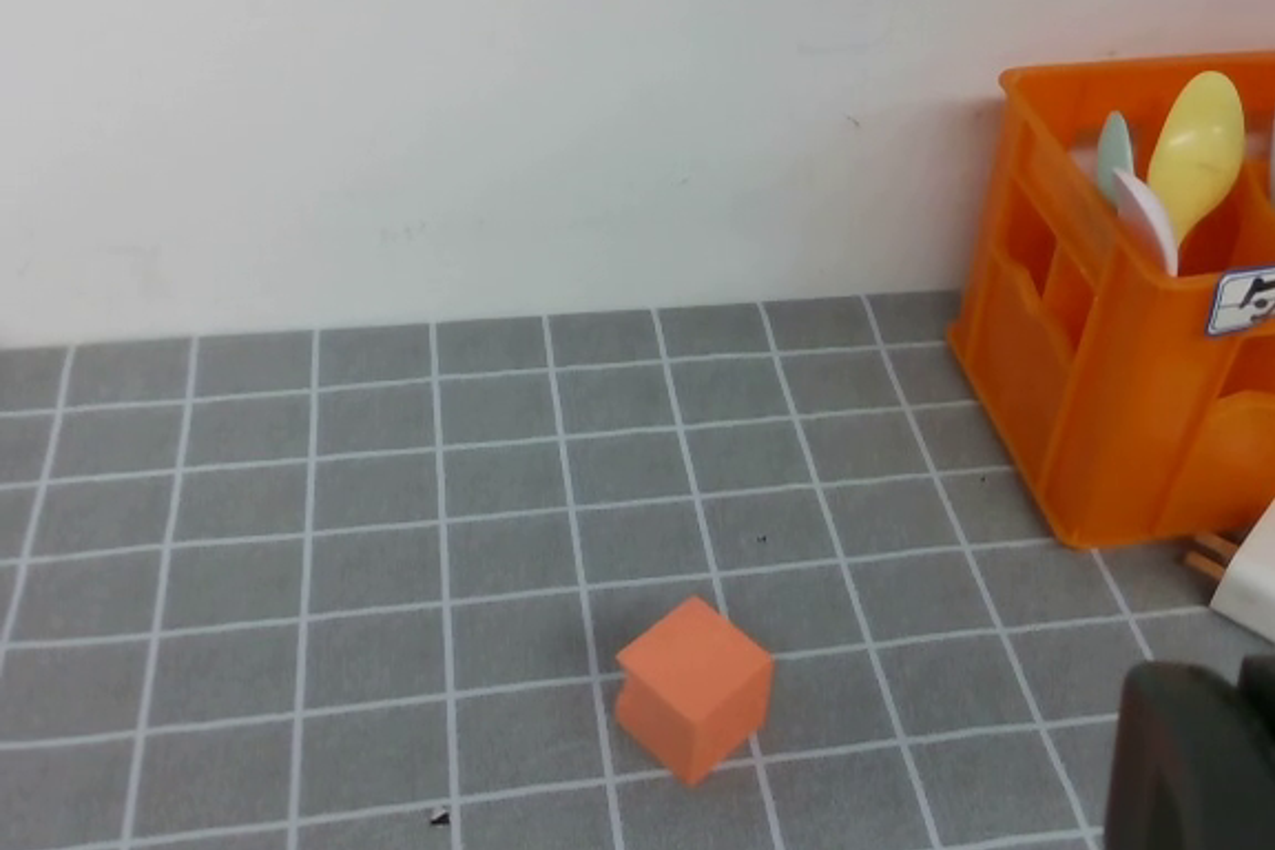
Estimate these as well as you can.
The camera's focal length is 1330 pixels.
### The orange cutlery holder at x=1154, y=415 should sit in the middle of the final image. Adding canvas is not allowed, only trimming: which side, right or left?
Left.

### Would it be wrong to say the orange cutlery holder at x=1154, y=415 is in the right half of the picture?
No.

